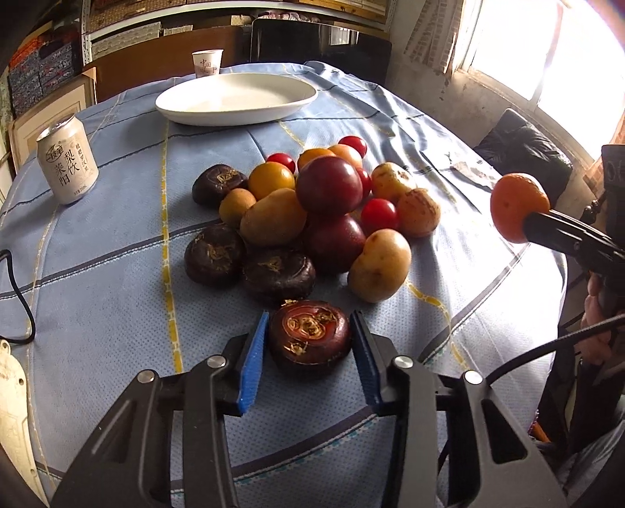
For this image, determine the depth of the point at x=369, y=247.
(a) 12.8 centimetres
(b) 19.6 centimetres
(a)
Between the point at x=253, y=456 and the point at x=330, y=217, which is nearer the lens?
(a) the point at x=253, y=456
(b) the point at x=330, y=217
(a)
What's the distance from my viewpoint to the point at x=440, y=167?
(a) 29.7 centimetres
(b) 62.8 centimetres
(a)
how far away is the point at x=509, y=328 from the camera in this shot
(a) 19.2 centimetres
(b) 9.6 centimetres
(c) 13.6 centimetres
(c)
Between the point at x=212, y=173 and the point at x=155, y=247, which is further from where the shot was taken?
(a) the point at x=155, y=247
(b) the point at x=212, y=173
(b)
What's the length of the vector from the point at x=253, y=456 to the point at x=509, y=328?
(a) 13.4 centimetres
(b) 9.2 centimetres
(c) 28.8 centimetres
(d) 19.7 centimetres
(d)
